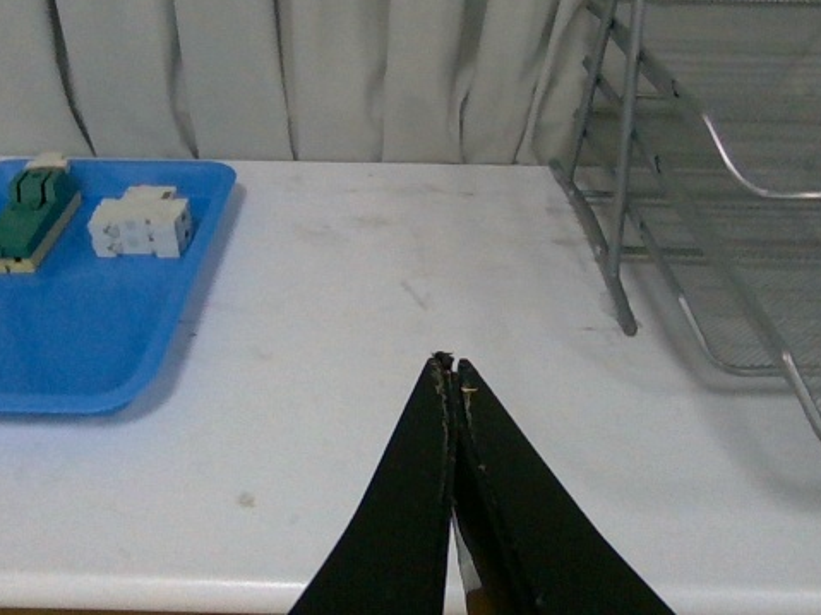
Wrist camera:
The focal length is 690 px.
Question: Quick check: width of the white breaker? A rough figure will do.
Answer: 83 mm

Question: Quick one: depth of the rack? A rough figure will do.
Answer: 394 mm

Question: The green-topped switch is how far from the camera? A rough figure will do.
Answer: 594 mm

